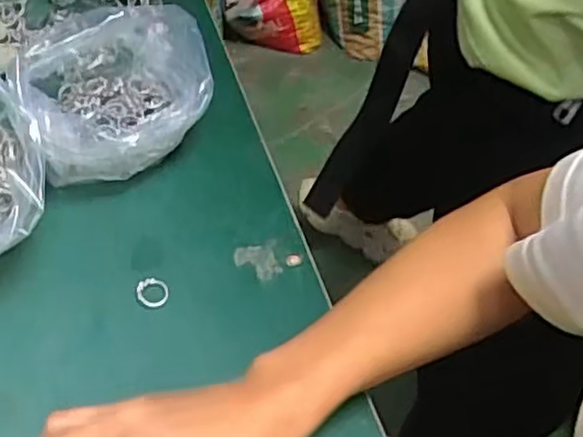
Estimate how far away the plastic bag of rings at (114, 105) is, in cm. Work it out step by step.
Endpoints: (16, 90), (213, 90)
Real size ≈ 15.2 cm
Size in the image = 213 - 16 = 197 px
Focal length ≈ 700 px
Depth = focal length · real size / size in the image = 700 · 15.2 / 197 = 54.0 cm
